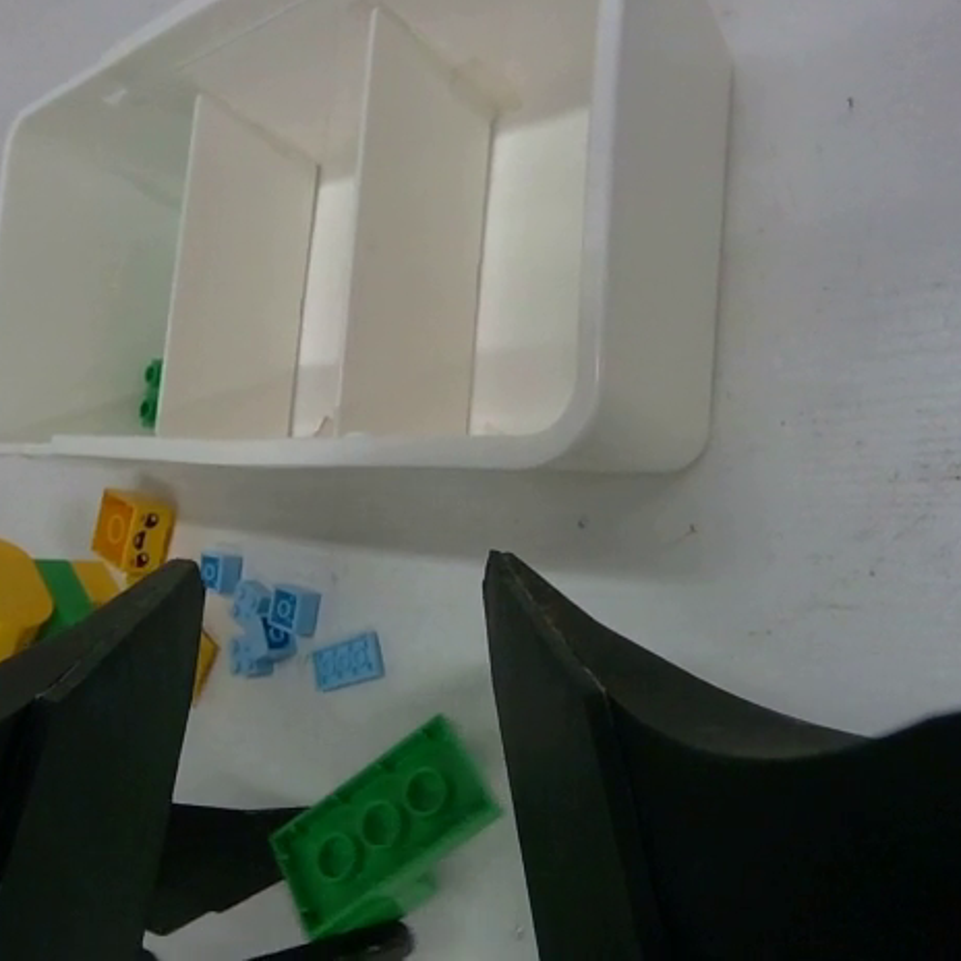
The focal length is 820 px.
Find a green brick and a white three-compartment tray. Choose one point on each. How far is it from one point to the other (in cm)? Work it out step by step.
Green brick: pixel (359, 856), depth ≈ 22.8 cm
White three-compartment tray: pixel (396, 206), depth ≈ 23.6 cm
Difference across the image ≈ 18.5 cm
Depth difference = 23.6 - 22.8 = 0.8 cm
Total distance = √(difference across the image² + depth difference²) = √(18.5² + 0.8²) = 18.5 cm
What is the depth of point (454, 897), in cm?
25.8
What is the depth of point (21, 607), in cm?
36.2
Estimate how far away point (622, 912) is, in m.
0.070
